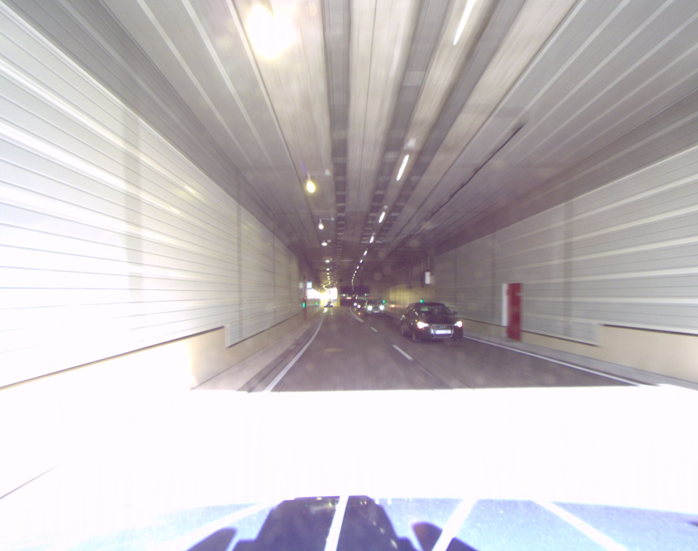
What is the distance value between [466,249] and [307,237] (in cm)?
791

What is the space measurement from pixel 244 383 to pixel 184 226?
3314 mm

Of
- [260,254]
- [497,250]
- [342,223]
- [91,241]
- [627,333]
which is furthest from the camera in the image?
[342,223]

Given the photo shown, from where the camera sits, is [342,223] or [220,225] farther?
[342,223]

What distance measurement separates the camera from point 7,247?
308cm

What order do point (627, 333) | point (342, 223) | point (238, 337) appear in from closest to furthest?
point (627, 333) < point (238, 337) < point (342, 223)

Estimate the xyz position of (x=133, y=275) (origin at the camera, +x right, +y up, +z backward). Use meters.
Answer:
(-2.81, -0.01, -4.88)

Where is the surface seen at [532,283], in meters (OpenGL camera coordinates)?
(5.61, -0.25, -11.63)

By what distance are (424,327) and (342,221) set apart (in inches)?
218

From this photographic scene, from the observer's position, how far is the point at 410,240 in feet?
69.6

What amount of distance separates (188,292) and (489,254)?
1212 cm

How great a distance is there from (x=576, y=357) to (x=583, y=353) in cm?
36

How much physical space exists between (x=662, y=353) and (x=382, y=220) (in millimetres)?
10752

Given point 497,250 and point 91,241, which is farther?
point 497,250

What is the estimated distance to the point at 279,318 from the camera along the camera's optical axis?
51.5 ft

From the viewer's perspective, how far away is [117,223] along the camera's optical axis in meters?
4.60

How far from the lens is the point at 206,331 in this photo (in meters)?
7.38

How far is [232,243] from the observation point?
9289 millimetres

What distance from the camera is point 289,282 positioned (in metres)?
19.2

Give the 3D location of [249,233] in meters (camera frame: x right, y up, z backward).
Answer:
(-2.86, 1.17, -10.92)

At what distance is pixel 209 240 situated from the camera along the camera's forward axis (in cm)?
768

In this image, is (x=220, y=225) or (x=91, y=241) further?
(x=220, y=225)

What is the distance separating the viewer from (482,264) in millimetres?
15994
